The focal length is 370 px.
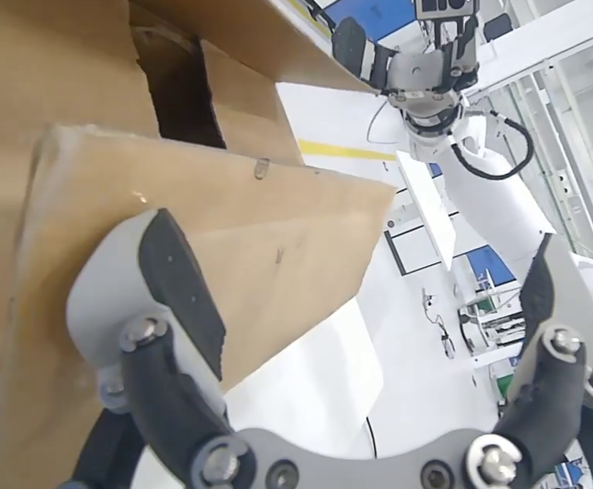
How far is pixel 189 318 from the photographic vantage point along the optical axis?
97mm

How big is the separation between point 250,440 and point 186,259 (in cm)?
5.5

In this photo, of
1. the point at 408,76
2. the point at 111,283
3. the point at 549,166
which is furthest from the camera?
the point at 549,166

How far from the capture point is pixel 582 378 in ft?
0.227

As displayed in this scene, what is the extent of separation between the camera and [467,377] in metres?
3.855

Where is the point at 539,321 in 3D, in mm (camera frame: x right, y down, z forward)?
(62, 20, 87)

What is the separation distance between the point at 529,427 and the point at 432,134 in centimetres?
37.9

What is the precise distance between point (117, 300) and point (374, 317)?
2514mm

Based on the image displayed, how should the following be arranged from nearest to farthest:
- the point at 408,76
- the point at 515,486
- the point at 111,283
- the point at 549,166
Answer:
1. the point at 515,486
2. the point at 111,283
3. the point at 408,76
4. the point at 549,166

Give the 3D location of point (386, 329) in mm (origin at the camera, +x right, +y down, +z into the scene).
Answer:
(638, 601, 2579)

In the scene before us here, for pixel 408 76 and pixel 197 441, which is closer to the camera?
pixel 197 441

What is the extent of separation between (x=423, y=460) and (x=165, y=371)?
51 millimetres

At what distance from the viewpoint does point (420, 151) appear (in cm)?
44.5

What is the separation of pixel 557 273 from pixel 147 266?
0.344 feet

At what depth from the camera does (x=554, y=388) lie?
6.8 centimetres

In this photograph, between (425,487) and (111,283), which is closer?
(425,487)

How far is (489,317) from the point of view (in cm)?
464.0

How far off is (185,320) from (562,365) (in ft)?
0.279

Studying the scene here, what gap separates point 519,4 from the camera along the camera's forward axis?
478.3 centimetres

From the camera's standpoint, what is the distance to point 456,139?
1.353ft

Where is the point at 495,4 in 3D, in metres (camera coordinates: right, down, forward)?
(2.930, -3.605, 4.806)

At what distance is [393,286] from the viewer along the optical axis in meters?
2.969
